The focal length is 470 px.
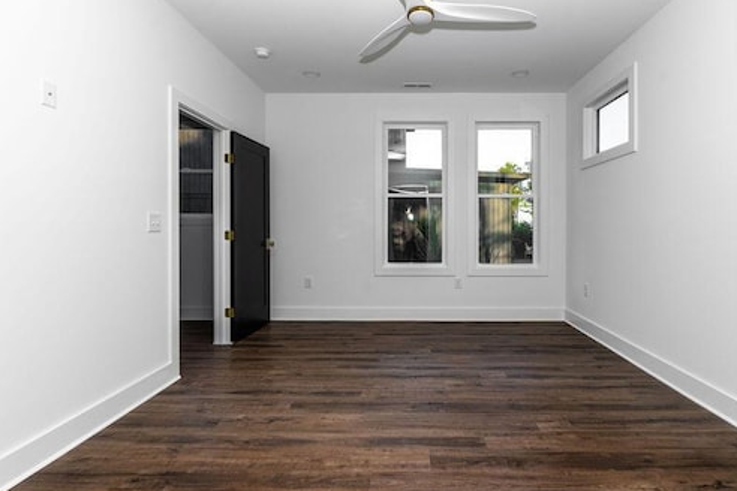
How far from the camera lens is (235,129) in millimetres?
4510

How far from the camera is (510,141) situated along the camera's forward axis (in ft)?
17.3

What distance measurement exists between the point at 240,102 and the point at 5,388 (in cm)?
323

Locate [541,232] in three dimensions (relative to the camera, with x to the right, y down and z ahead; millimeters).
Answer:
(1977, -148, 5186)

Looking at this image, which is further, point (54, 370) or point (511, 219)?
point (511, 219)

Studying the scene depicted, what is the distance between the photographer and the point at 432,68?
4.32 metres

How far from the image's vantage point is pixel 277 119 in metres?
5.39

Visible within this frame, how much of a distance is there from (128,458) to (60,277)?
2.94 ft

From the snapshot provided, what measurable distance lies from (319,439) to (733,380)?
2233 mm

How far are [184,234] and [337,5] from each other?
3338 millimetres

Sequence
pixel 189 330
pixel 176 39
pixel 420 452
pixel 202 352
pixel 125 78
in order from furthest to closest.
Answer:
1. pixel 189 330
2. pixel 202 352
3. pixel 176 39
4. pixel 125 78
5. pixel 420 452

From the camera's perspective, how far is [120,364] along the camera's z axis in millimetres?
2796

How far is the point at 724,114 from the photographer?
2447 mm

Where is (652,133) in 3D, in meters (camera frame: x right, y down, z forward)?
(2.04, -0.80, 3.19)

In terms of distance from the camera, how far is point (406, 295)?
5.34 m

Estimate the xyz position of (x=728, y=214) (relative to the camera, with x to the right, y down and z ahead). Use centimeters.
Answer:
(199, -17, 243)

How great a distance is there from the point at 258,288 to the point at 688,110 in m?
4.00

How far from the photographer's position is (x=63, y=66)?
2.33 metres

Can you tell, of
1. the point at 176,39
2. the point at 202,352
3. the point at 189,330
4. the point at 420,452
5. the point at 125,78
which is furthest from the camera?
the point at 189,330

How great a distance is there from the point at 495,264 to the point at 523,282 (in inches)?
14.8

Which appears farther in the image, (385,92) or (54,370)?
(385,92)

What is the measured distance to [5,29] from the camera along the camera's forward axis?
200 centimetres

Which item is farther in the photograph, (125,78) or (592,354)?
(592,354)
